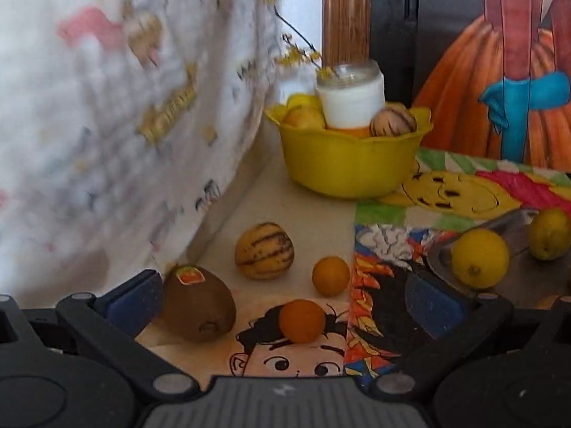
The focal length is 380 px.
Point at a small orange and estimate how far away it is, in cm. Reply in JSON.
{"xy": [302, 321], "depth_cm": 25.8}
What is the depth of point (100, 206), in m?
0.149
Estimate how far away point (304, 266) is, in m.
0.348
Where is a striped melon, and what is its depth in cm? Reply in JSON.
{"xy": [265, 254], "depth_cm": 31.1}
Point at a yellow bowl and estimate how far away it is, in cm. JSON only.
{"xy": [336, 164], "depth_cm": 42.6}
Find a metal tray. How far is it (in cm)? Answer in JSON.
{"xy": [530, 284], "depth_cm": 30.3}
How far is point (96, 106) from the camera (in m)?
0.137
